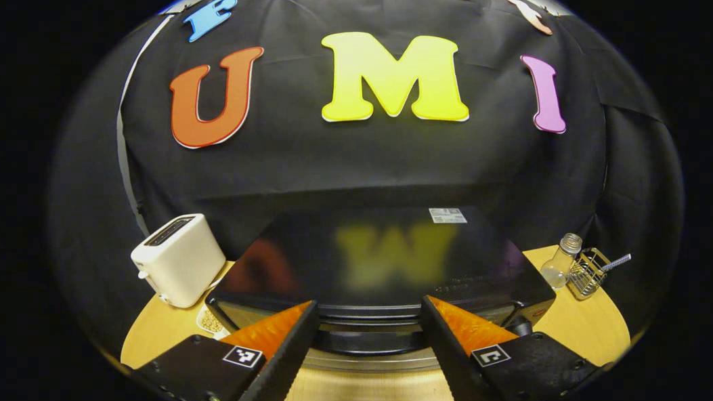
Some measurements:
**Which object, the electric oven @ (381, 257) or point (500, 294), has more distance to the camera? Answer in a sentence.**
My answer is the electric oven @ (381, 257).

**Please compare point (263, 241) and point (218, 179) and say which is nearer to the camera. Answer in a sentence.**
Point (263, 241) sits closer.

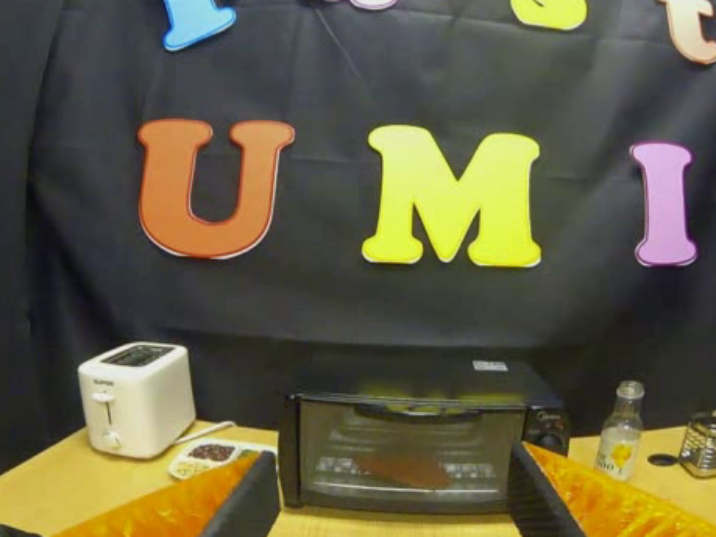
**Which object, the white toaster @ (136, 398) or the black electric oven @ (409, 401), has more distance to the camera? Answer in a sentence.**
My answer is the white toaster.

**Please compare point (198, 337) and the divided snack plate @ (206, 456) and say which is nearer to the camera. Answer in a sentence.**
The divided snack plate @ (206, 456) sits closer.

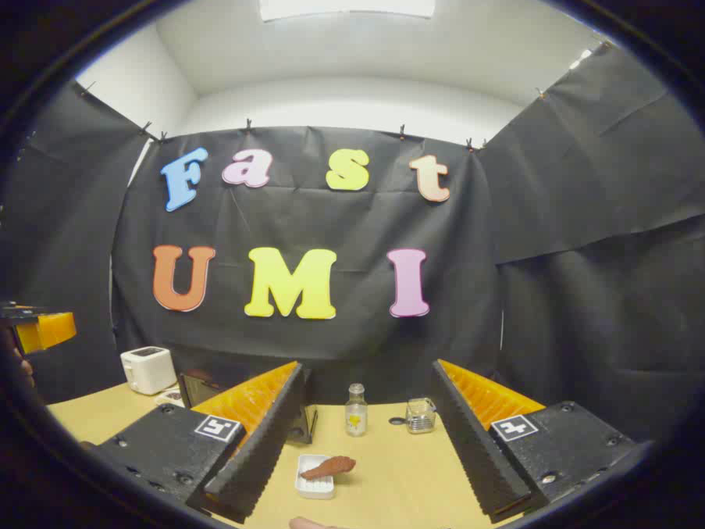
**Which object, the oven @ (201, 387) or point (555, 192), has more distance to the camera? Answer in a sentence.**
My answer is point (555, 192).

**Please compare point (237, 173) and the bottle @ (354, 410) and say which is nearer to the camera. Answer in a sentence.**
The bottle @ (354, 410) sits closer.

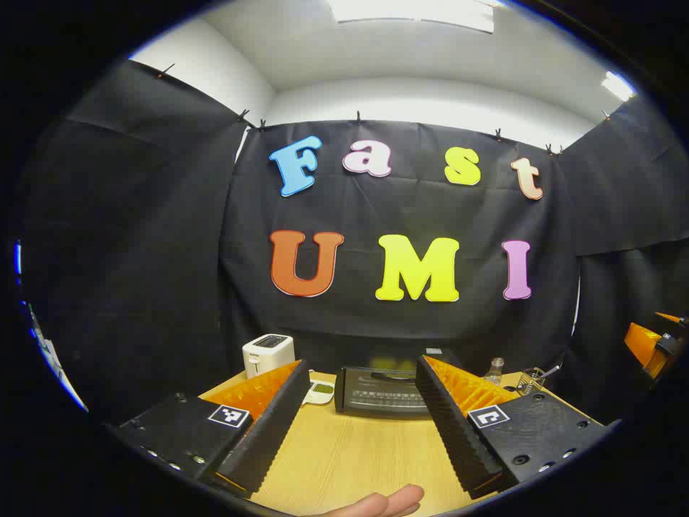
**Which object, the oven @ (380, 391) or the small white dish @ (321, 391), has more distance to the camera? Answer in a sentence.**
My answer is the small white dish.

**Please compare the white toaster @ (268, 354) and point (347, 149) and say which is nearer to the camera. Answer in a sentence.**
The white toaster @ (268, 354) sits closer.

